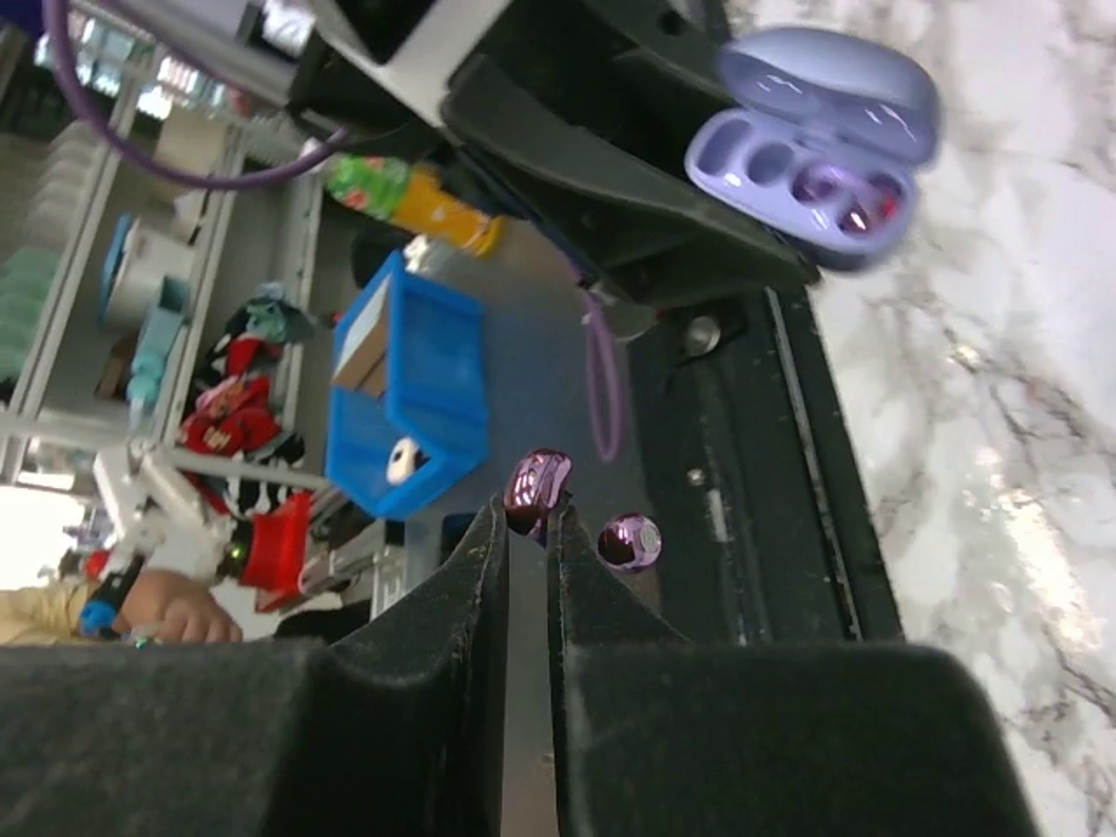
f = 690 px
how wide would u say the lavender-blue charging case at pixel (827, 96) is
Roughly 5.5 cm
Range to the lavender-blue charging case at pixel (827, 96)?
Roughly 16.6 cm
